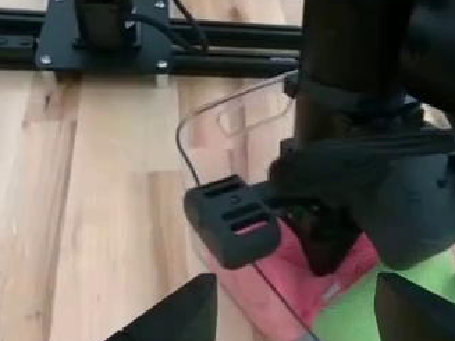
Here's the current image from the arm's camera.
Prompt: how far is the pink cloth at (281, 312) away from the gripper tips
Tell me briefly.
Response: My estimate: 0.224 m.

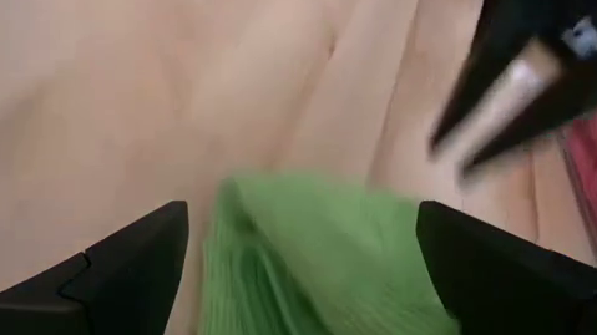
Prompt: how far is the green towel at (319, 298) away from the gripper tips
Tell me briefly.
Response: My estimate: 0.059 m.

